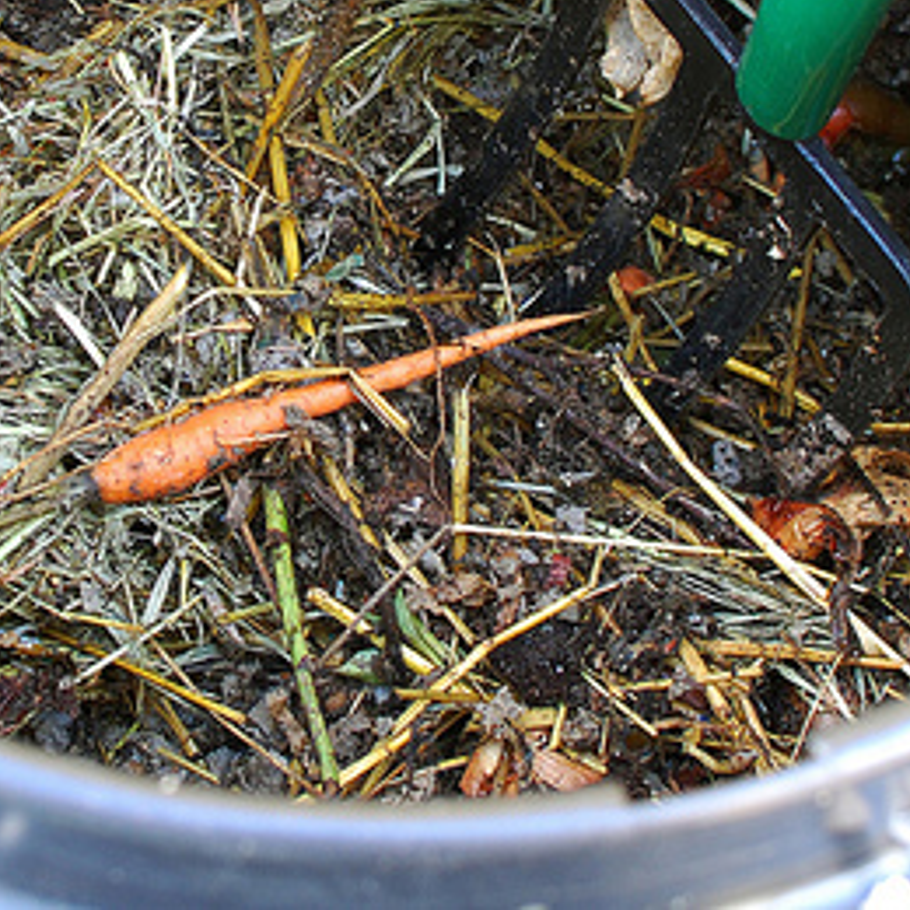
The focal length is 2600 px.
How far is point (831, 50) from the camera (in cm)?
76.1
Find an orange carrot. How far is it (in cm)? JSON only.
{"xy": [267, 421], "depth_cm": 82.3}
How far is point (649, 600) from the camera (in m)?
0.809
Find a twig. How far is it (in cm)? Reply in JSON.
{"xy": [757, 533], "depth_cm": 81.9}
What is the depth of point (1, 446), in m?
0.849
